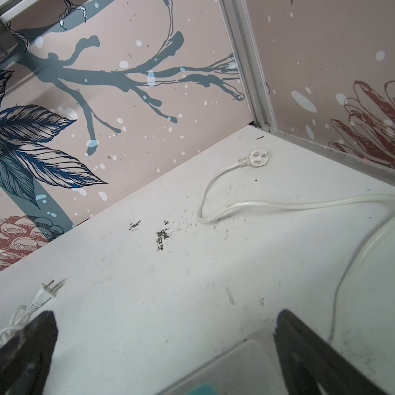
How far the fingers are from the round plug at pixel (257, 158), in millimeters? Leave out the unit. 357
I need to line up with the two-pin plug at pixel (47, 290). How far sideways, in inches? left: 8.2
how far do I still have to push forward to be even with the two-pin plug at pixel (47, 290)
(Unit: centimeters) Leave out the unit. 22.3
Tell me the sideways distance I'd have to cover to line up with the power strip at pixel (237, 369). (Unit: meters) right: 0.064
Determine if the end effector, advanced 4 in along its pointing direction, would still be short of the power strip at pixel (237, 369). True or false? False.
